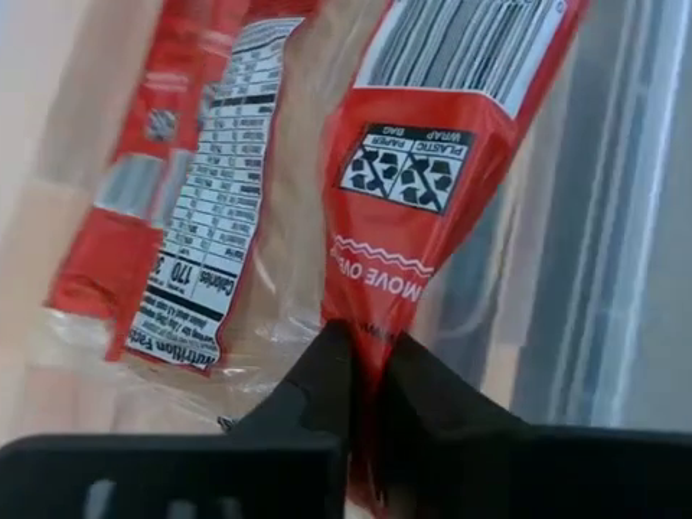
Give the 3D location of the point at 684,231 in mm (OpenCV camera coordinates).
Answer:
(198, -17, 292)

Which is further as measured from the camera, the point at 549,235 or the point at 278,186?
the point at 549,235

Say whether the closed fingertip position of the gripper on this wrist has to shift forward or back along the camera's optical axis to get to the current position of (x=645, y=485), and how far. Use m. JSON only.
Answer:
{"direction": "back", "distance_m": 0.073}

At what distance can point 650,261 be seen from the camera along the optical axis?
0.284m

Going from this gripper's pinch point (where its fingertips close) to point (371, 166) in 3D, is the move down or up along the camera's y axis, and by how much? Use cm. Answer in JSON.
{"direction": "up", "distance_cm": 3.9}

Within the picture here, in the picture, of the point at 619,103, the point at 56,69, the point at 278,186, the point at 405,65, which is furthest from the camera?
the point at 619,103

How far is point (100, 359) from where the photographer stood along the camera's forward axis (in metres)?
0.214

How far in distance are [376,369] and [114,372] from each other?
17.7 centimetres

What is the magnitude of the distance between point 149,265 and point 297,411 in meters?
0.141

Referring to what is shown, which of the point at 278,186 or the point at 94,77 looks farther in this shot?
the point at 94,77

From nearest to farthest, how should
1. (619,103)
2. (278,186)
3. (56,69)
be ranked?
(278,186)
(56,69)
(619,103)

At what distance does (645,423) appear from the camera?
0.886 feet

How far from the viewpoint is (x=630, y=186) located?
28.8 cm

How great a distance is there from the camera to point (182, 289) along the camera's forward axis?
0.173m

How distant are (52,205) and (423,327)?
7.86 inches

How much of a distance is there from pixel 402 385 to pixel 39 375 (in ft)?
0.679

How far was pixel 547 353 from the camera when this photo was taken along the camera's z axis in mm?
262

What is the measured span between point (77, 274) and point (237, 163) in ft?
0.279

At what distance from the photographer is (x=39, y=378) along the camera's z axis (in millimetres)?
208

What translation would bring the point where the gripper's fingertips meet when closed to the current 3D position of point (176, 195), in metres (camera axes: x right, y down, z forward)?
(-0.070, -0.045, 0.076)

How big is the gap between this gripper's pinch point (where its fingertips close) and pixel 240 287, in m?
0.069

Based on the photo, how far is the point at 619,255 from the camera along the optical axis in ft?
0.918

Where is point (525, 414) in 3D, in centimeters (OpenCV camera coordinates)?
(9.4, 8.2, 25.5)

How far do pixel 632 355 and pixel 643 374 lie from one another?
0.012 m

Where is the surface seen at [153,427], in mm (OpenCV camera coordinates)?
(-93, 81, 215)

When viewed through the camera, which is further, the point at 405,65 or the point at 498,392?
the point at 498,392

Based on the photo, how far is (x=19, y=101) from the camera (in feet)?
0.733
